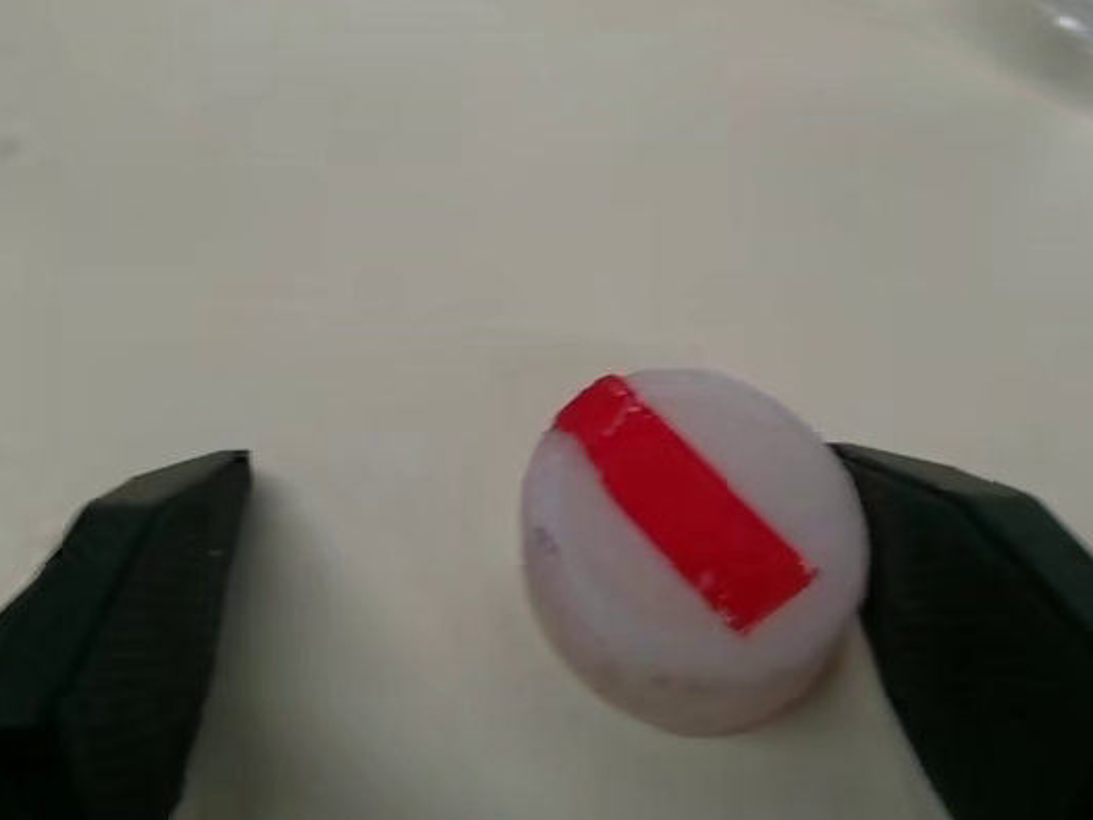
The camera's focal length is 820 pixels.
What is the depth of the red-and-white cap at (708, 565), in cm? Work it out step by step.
Physical size: about 3.5 cm
Edge pixels: (558, 415), (818, 675)
Apparent size = sqrt((818 - 558)^2 + (675 - 415)^2) = 368 px
Distance from the camera = focal length * physical size / apparent size = 820 * 3.5 / 368 = 7.8 cm
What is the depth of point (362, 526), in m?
0.100
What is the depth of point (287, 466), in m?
0.104
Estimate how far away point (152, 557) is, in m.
0.071
